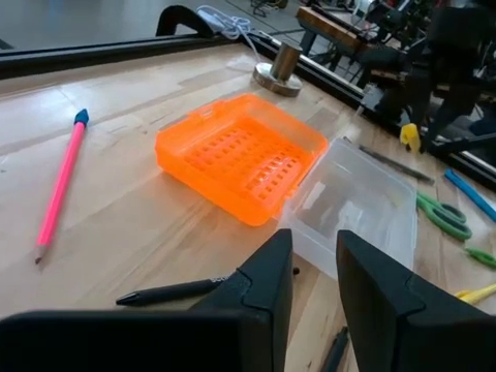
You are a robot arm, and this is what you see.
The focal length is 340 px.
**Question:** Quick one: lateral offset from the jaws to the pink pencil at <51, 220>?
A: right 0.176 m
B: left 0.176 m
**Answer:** B

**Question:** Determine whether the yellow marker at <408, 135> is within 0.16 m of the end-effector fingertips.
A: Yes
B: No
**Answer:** B

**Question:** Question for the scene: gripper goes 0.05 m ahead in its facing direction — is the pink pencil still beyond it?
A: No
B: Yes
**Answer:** B

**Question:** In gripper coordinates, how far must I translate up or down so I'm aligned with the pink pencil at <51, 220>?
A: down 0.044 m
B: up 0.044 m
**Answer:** A

